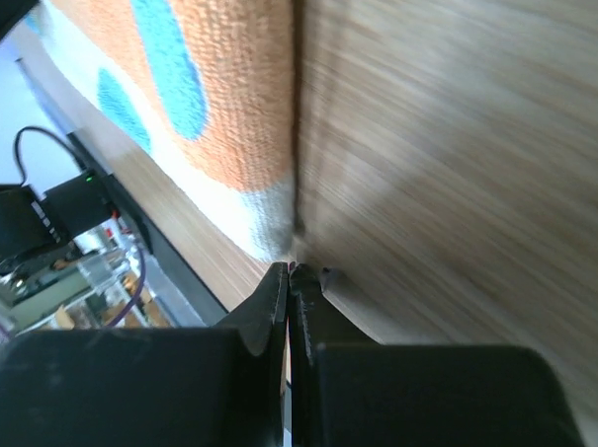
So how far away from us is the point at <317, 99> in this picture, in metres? Roughly 0.090 metres
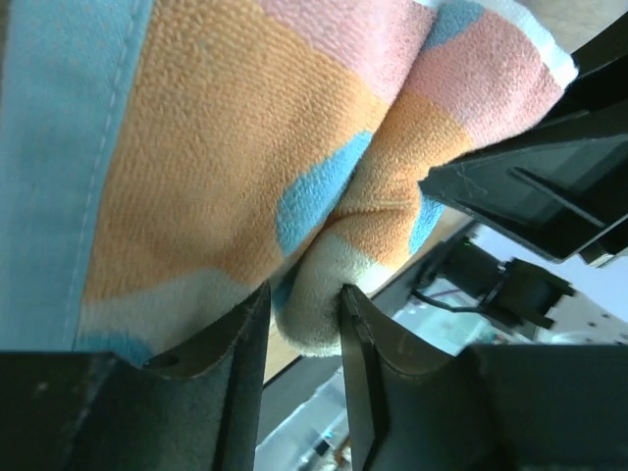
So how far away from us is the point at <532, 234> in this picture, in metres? Roughly 0.169 metres
